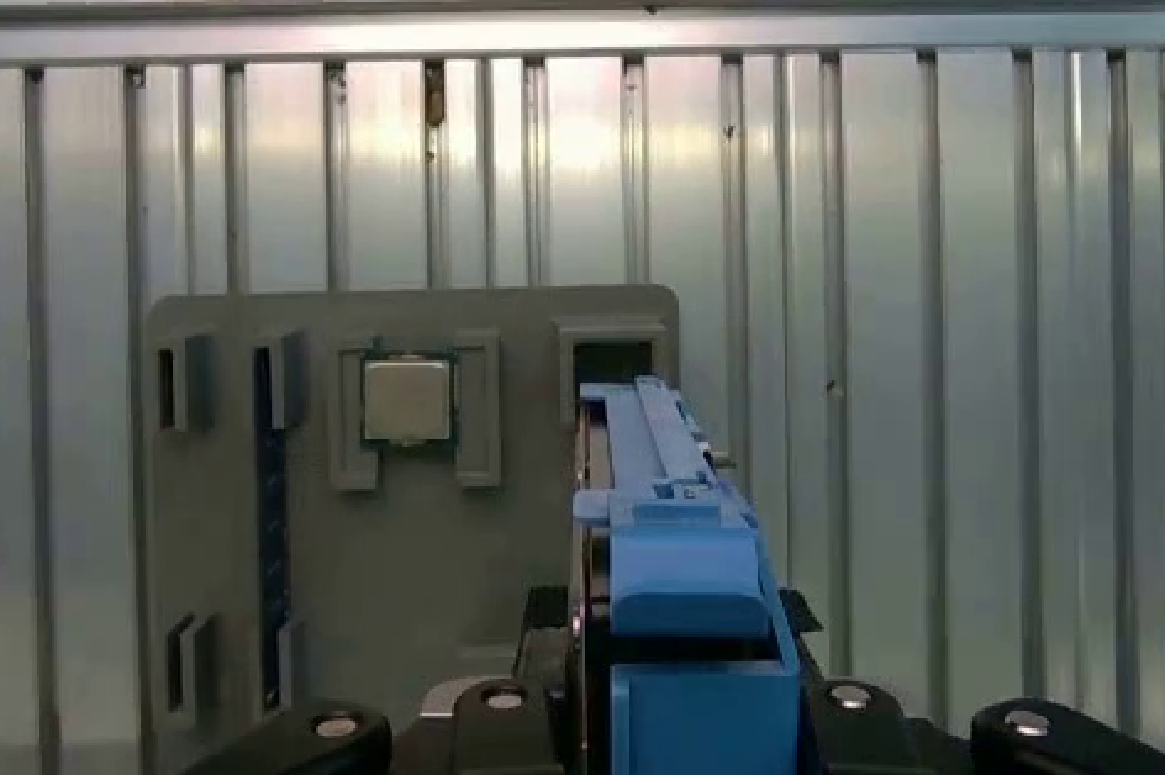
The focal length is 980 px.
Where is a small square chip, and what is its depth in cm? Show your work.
Pixel: (406, 396)
Opposite edges: (409, 356), (409, 445)
Apparent span = 445 - 356 = 89 px
Actual span ~ 3.4 cm
Distance from the camera = focal length * actual span / apparent span = 980 * 3.4 / 89 = 37.4 cm
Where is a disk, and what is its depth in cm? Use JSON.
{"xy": [665, 549], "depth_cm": 11.9}
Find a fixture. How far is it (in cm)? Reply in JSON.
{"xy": [524, 539], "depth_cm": 38.4}
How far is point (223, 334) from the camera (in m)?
0.38
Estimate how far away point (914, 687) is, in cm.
39.6
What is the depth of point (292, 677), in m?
0.37
